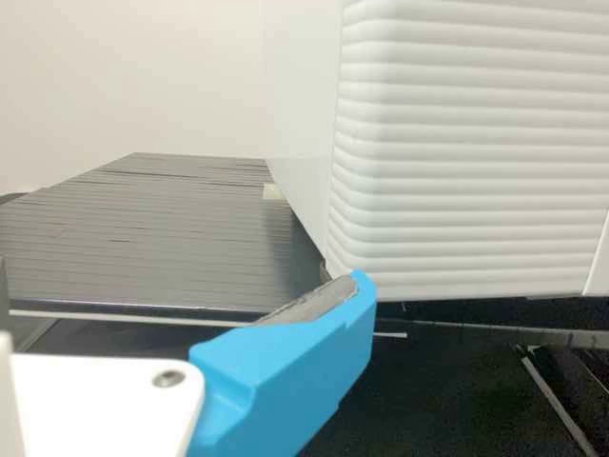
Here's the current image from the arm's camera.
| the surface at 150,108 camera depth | 862 millimetres |
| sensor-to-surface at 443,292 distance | 212 millimetres |
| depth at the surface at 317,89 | 254 millimetres |
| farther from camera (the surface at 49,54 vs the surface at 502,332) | The surface at 49,54 |
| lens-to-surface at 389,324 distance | 280 millimetres |
